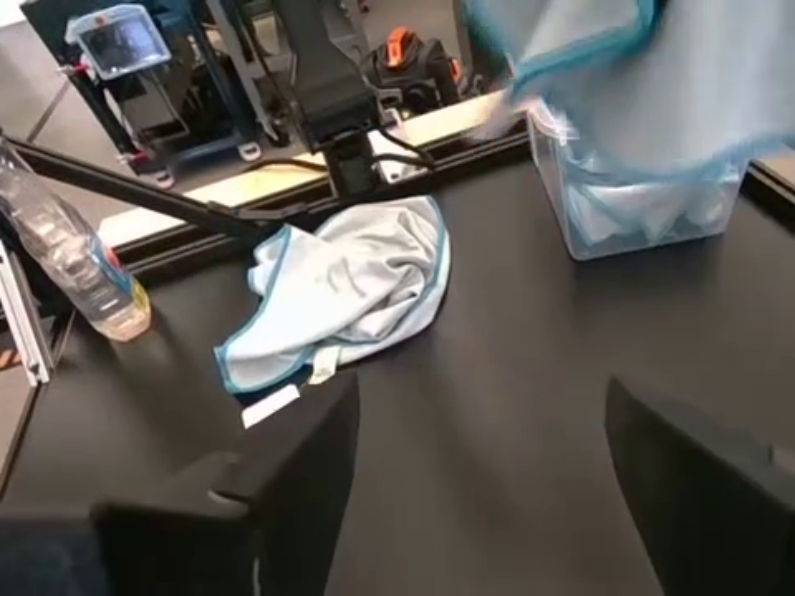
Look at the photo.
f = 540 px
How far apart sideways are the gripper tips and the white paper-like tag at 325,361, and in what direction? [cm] Left 10.6 centimeters
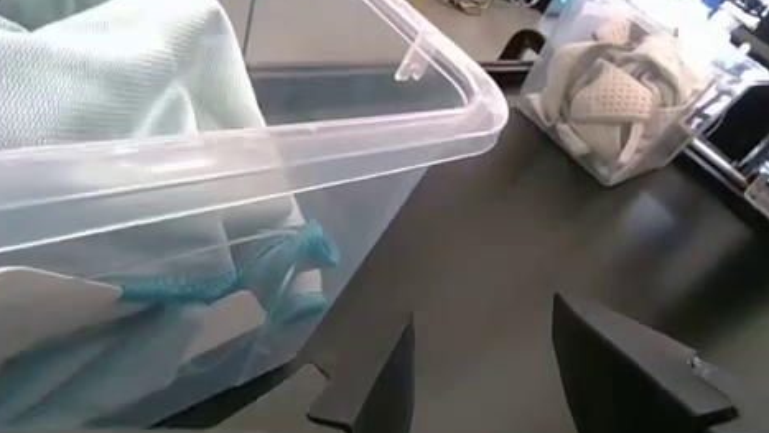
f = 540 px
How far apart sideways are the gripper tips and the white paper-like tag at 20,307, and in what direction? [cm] Left 9.1 centimeters
